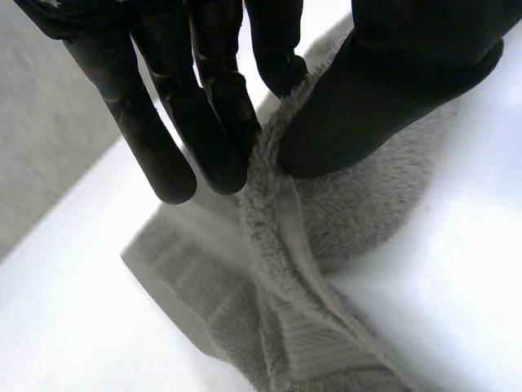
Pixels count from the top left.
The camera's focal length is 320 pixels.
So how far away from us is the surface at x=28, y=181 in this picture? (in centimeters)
59.1 centimeters
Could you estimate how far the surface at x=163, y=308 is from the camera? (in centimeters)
31.6 centimeters
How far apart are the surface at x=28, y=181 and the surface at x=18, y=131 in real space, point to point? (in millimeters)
92 millimeters
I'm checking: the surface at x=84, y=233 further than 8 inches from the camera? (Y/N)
Y
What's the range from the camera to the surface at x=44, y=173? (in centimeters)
60.3 centimeters
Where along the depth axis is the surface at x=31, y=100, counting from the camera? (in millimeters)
554 millimeters
